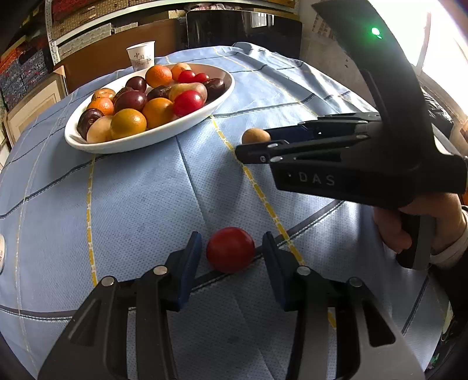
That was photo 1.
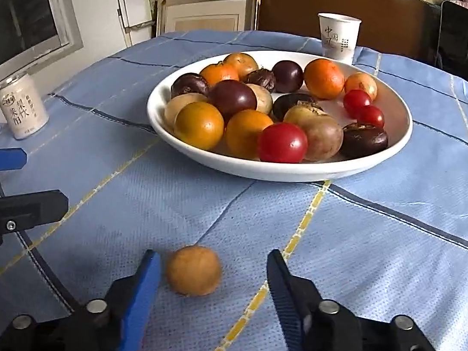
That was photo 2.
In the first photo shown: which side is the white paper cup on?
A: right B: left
B
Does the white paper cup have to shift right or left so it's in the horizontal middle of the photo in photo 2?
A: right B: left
B
